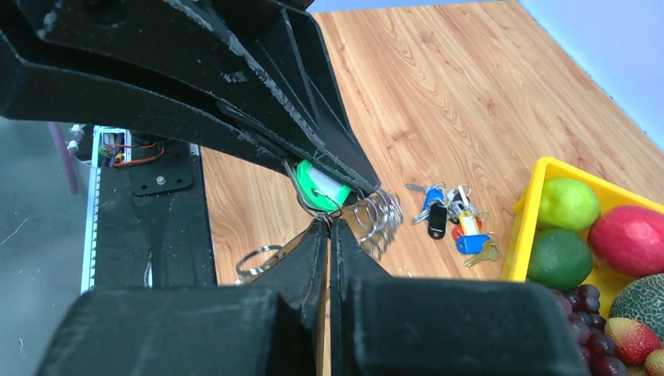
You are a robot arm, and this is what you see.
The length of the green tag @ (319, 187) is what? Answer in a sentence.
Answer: The true length of the green tag @ (319, 187), not its pixel size, is 21 mm.
